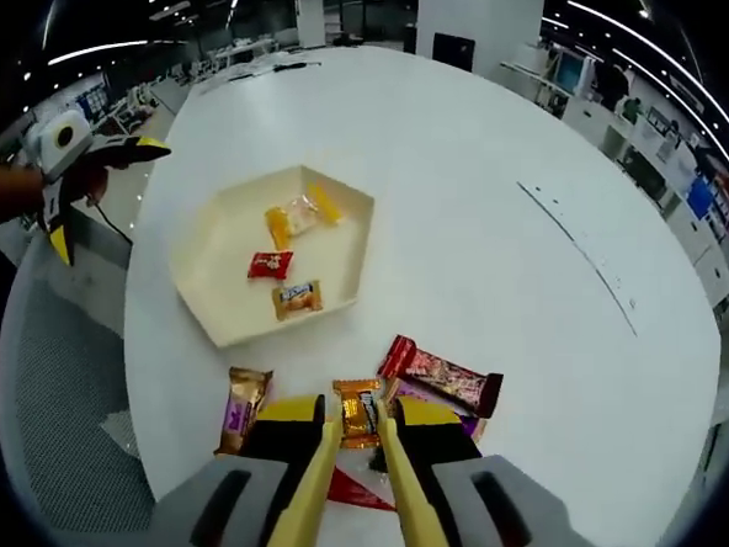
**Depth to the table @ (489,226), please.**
Measured from the camera, the table @ (489,226) is 0.283 m away.

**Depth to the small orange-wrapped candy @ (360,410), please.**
Measured from the camera, the small orange-wrapped candy @ (360,410) is 0.118 m away.

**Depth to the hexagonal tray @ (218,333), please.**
Measured from the camera, the hexagonal tray @ (218,333) is 0.191 m away.

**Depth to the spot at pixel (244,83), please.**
Measured from the camera, the spot at pixel (244,83) is 0.749 m away.

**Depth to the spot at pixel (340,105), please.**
Measured from the camera, the spot at pixel (340,105) is 0.493 m away.

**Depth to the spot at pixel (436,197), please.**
Measured from the camera, the spot at pixel (436,197) is 0.307 m away.

